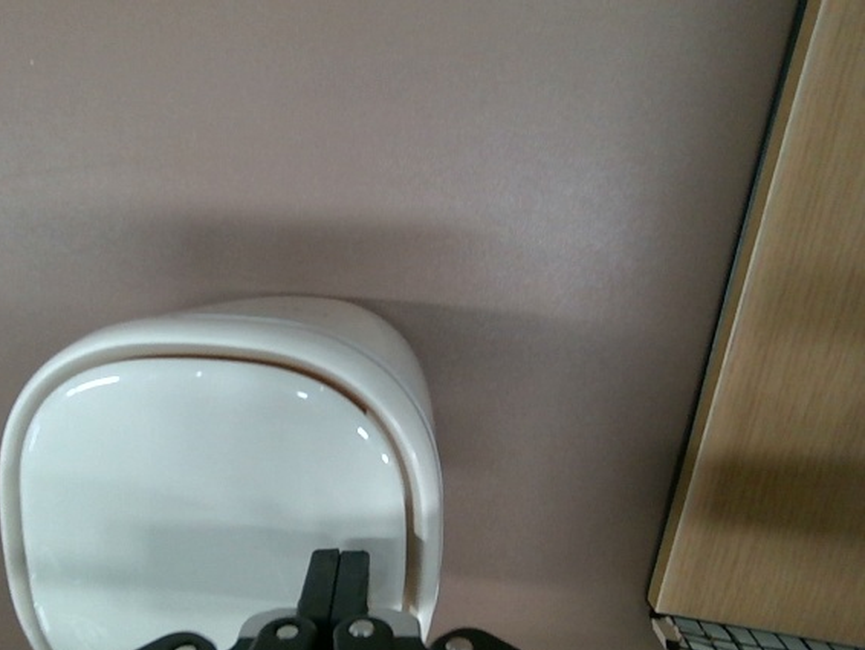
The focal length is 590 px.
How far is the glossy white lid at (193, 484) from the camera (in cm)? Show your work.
Real size ≈ 12.9 cm
Opposite edges: (2, 512), (434, 451)
Size in the image = √((434 - 2)² + (512 - 451)²) = 436 px
Depth = focal length × real size / size in the image = 590 × 12.9 / 436 = 17.5 cm
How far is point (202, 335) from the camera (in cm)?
16.2
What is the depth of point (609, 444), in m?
0.29
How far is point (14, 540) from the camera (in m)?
0.17
